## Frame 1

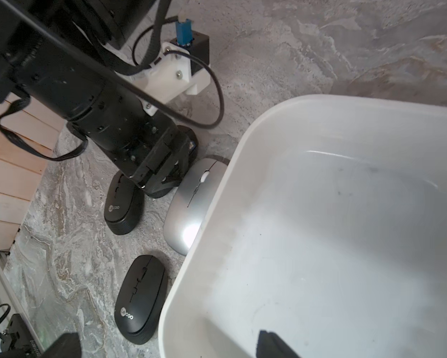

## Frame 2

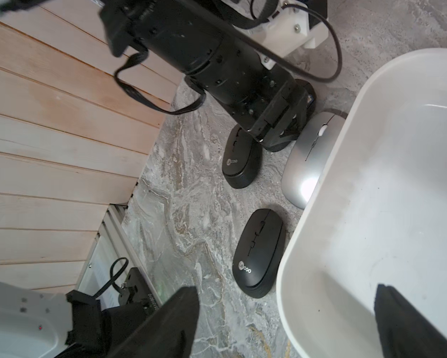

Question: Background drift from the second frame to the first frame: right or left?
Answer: left

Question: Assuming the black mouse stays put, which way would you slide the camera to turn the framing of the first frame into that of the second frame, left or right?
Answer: left

